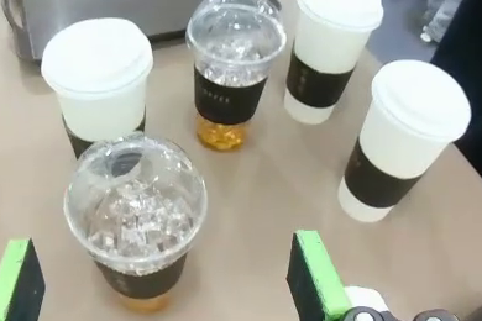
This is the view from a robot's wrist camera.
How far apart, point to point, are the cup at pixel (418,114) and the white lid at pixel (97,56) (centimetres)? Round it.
Close to 25 cm.
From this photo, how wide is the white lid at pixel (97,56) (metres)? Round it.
Best guess: 0.09 m.
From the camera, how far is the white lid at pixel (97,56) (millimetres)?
335 mm from the camera.
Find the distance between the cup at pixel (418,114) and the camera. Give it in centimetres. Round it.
It's roughly 32 cm from the lens.
